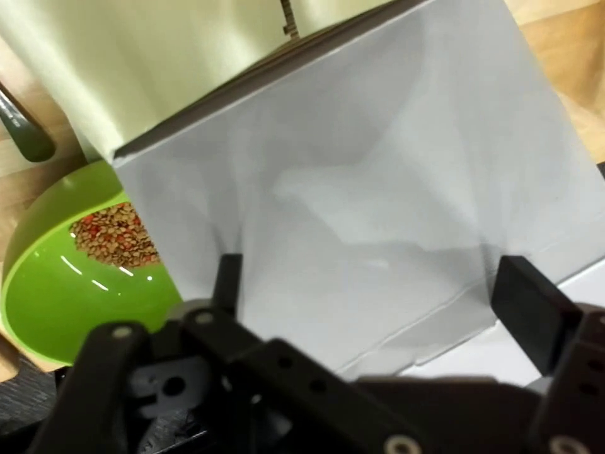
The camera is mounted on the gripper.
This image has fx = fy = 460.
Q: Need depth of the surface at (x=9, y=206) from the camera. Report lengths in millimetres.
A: 325 mm.
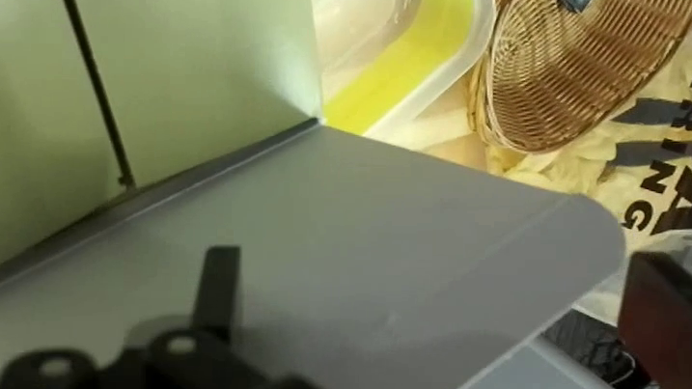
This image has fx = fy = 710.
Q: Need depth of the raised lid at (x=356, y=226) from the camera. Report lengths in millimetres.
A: 197 mm.
